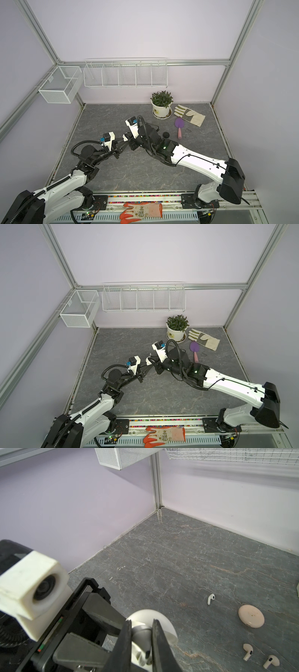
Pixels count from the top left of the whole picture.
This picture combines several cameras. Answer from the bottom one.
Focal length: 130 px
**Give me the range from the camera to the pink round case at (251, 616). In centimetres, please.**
It's roughly 32.6 centimetres from the lens.

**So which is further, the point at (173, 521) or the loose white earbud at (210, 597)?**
The point at (173, 521) is farther.

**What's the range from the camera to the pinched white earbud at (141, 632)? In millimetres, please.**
Maybe 89 millimetres.

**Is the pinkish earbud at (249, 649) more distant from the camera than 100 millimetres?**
Yes.

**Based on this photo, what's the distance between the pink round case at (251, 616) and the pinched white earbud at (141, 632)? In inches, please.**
About 13.9 inches apart.

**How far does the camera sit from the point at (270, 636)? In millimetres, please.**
Maybe 316 millimetres.

